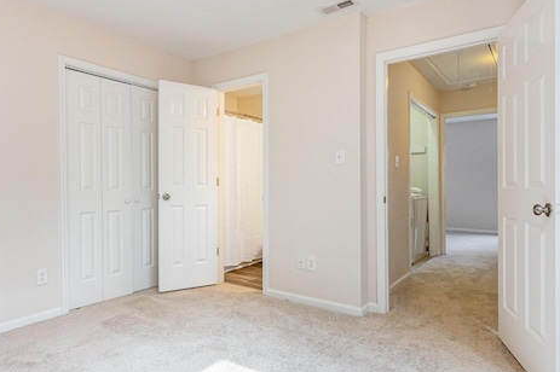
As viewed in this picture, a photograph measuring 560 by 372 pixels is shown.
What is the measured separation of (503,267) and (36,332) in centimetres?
311

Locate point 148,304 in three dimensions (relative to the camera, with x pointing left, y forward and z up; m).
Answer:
(1.13, 3.05, -1.02)

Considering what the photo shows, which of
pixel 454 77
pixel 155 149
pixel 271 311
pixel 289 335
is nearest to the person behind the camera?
pixel 289 335

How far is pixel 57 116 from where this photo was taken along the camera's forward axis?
9.16 feet

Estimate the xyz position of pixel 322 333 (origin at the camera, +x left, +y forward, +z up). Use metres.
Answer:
(-0.29, 2.50, -1.02)

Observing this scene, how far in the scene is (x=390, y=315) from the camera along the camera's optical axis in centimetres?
289

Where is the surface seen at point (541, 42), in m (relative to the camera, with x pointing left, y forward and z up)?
(-1.24, 1.84, 0.68)

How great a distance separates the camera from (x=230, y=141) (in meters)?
4.59

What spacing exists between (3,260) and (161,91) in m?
1.91

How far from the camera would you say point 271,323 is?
2686 mm

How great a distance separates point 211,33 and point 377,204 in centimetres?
208

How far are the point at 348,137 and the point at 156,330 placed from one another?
2.05 metres

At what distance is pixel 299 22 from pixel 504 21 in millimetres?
1453

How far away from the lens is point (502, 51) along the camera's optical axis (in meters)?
2.41

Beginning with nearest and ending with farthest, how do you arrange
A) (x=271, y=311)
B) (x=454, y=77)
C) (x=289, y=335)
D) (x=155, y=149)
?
1. (x=289, y=335)
2. (x=271, y=311)
3. (x=155, y=149)
4. (x=454, y=77)

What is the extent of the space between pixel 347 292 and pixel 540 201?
5.03ft

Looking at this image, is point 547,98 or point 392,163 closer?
point 547,98

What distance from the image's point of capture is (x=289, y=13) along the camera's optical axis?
2.92 m

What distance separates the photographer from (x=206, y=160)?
146 inches

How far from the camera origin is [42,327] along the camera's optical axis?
2.51m

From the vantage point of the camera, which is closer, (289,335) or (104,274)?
(289,335)

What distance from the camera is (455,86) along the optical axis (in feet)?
17.4
